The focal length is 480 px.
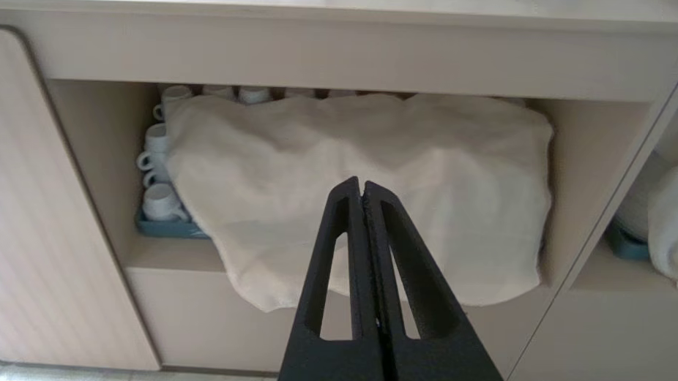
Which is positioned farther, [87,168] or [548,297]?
[548,297]

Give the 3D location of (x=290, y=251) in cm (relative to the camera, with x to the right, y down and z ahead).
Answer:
(-9.2, 11.3, 88.9)

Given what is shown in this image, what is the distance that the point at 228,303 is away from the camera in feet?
3.06

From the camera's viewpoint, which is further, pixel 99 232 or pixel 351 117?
pixel 351 117

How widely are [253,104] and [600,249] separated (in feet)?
2.43

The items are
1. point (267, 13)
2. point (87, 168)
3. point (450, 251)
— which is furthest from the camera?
point (450, 251)

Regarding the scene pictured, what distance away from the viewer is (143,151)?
936 mm

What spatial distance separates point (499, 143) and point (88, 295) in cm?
82.7

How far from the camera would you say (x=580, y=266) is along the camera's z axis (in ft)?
2.74

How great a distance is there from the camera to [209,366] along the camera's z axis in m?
1.10

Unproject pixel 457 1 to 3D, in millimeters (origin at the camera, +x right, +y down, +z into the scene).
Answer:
(139, -224, 584)

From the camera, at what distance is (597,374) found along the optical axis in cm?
107.4

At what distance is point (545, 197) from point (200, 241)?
647 mm

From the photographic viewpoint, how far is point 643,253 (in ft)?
3.05

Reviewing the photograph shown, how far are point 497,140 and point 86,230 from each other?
72.6 cm

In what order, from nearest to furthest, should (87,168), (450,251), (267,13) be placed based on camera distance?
1. (267,13)
2. (87,168)
3. (450,251)

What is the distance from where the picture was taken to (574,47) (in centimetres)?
57.5

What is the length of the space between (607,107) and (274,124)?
542 millimetres

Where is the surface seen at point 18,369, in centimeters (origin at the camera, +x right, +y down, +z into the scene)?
(-78.1, 43.7, 110.7)

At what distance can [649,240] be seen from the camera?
2.918 ft

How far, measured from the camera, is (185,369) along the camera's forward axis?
1.12 metres

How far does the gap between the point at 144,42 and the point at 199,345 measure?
70.2 cm

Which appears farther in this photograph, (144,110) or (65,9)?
(144,110)
